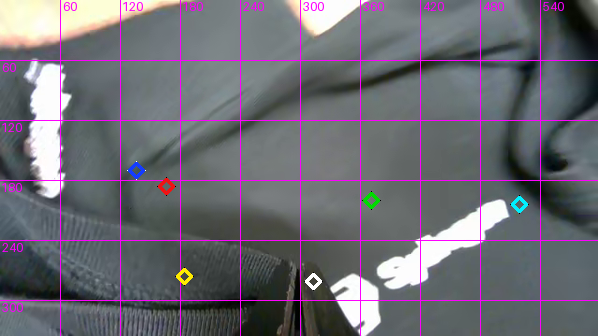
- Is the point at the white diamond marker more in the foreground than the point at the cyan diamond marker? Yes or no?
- yes
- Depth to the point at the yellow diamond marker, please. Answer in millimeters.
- 105mm
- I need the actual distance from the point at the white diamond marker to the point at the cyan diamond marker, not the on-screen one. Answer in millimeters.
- 114mm
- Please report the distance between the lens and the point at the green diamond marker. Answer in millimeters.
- 129mm
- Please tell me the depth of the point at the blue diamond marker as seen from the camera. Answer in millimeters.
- 117mm
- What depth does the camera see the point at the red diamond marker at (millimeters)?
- 118mm
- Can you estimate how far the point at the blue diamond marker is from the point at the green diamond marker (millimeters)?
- 95mm
